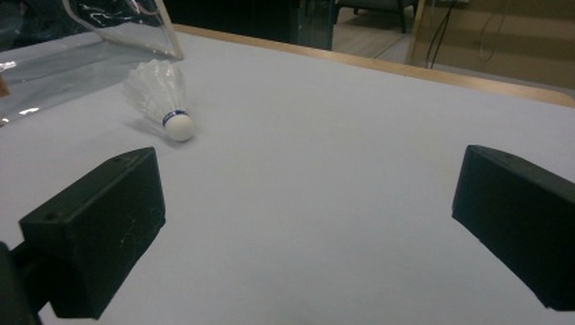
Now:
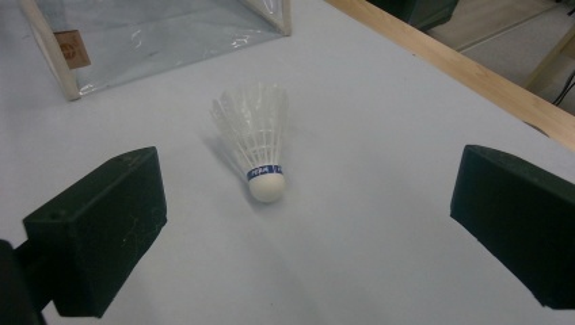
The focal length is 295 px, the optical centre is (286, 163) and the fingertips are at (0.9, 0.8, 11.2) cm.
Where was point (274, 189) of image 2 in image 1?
[184, 127]
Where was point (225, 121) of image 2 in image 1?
[136, 91]
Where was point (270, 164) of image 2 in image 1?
[176, 109]
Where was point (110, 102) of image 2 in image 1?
[35, 122]
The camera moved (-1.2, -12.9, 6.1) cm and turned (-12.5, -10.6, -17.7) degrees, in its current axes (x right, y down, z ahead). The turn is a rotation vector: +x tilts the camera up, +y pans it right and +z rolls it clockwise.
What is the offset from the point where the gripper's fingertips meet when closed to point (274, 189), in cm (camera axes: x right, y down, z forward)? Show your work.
In image 1: (184, 127)
Lens distortion: small
With the camera's turn undone = (184, 127) rotated by (12.5, 10.6, 17.7) degrees = (263, 40)
Shift in y = 40 − 189 = -149 px
Pixels from centre = 40 − 163 = -123 px
Depth = (focal length × move down − pixels from centre × move ahead) / shift = (295 × (-12.9) − (-123) × 6.1) / (-149) = (-3805.5 − (-750.3)) / (-149) = -3055.2 / (-149) = 20.5 cm
Right of the camera = (x − centre x) × depth / focal length = (274 − 286) × 20.5 / 295 = -0.8 cm
Down from the camera = (y − centre y) × depth / focal length = (189 − 163) × 20.5 / 295 = 1.8 cm
Offset = (right, down, depth) − fingertips = (-0.8, 1.8, 20.5) − (0.9, 0.8, 11.2) = (-1.7, 1.0, 9.3) cm
Between the fingers? no
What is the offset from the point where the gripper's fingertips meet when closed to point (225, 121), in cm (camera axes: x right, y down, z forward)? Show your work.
In image 1: (136, 91)
Lens distortion: small
With the camera's turn undone = (136, 91) rotated by (12.5, 10.6, 17.7) degrees = (227, -10)
Shift in y = -10 − 121 = -131 px
Pixels from centre = -10 − 163 = -173 px
Depth = (focal length × move down − pixels from centre × move ahead) / shift = (295 × (-12.9) − (-173) × 6.1) / (-131) = (-3805.5 − (-1055.3)) / (-131) = -2750.2 / (-131) = 21.0 cm
Right of the camera = (x − centre x) × depth / focal length = (225 − 286) × 21.0 / 295 = -4.3 cm
Down from the camera = (y − centre y) × depth / focal length = (121 − 163) × 21.0 / 295 = -3.0 cm
Offset = (right, down, depth) − fingertips = (-4.3, -3.0, 21.0) − (0.9, 0.8, 11.2) = (-5.2, -3.8, 9.8) cm
Between the fingers? no
